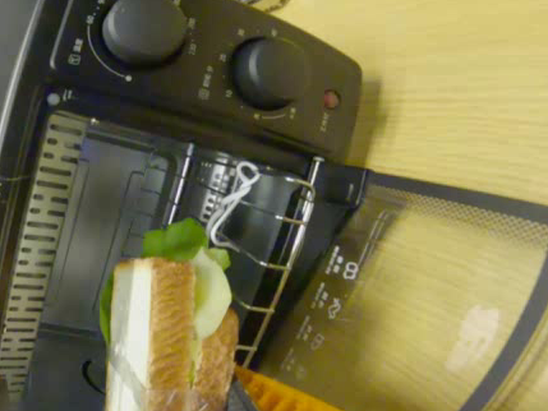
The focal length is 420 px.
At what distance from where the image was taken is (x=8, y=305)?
146mm

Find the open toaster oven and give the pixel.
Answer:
[164,170]

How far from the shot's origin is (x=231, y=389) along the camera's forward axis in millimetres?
125

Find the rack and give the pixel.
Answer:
(266, 246)

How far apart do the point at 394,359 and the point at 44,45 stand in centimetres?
21.0

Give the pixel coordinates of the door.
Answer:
(432, 310)

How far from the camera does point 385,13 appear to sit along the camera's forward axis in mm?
236

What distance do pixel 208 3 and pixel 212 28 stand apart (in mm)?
14

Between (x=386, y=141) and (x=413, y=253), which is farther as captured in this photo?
(x=386, y=141)

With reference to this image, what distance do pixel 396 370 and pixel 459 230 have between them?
7.4 cm

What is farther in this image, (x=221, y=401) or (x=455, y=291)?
(x=455, y=291)

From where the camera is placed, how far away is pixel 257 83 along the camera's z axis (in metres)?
0.161

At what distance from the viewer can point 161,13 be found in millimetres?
135

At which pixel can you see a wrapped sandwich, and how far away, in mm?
(166, 374), 115 mm

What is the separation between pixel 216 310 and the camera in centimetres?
13.2

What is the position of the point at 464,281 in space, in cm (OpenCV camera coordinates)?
(8.6, 3.4, 16.6)

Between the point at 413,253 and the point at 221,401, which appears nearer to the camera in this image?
the point at 221,401

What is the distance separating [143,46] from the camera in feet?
0.444

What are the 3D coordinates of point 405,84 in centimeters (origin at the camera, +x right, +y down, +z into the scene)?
(7.8, -7.4, 21.7)

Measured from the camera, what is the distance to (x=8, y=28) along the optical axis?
507mm
